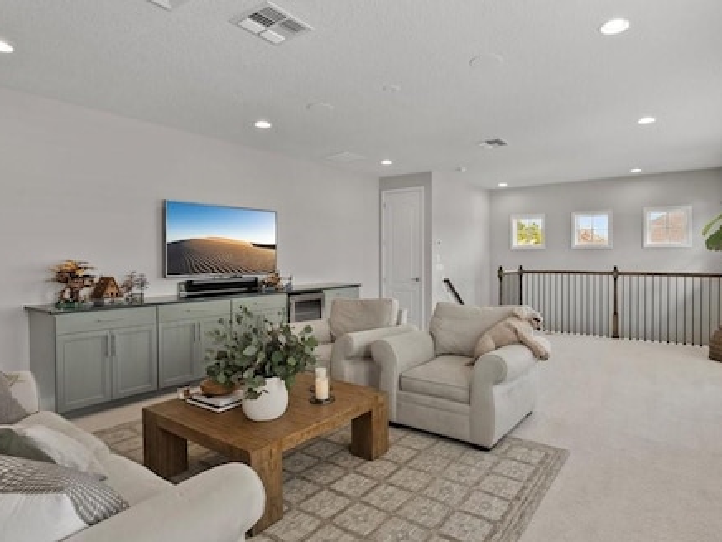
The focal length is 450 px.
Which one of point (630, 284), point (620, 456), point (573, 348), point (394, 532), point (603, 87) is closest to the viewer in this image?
point (394, 532)

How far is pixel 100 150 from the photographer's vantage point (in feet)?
13.9

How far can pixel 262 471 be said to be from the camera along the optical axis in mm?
2120

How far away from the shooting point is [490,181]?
7529 mm

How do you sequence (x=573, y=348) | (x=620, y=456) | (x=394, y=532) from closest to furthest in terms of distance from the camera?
(x=394, y=532)
(x=620, y=456)
(x=573, y=348)

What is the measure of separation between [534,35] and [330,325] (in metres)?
2.87

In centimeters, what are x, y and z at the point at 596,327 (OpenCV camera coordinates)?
(406, 96, 739)

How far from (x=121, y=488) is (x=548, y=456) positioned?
7.57 feet

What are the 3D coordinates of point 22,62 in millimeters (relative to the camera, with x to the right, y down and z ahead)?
(-2226, -1392, 3203)

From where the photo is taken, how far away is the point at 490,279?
8709 mm

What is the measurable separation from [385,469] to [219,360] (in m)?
1.13

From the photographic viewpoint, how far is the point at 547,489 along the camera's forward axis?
236 cm

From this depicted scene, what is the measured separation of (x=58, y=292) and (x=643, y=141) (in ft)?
19.5

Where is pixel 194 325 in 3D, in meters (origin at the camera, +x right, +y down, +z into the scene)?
(-1.54, 0.51, 4.43)

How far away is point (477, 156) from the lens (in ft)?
18.5

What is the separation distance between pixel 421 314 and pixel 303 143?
308 cm

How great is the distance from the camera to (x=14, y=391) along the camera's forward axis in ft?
8.26

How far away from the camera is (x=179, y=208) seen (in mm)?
4701

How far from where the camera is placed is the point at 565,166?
617 cm

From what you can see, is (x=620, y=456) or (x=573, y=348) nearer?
(x=620, y=456)

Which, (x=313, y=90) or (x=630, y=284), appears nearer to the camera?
(x=313, y=90)

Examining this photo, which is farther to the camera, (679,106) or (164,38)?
(679,106)

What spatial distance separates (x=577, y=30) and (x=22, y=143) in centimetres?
415
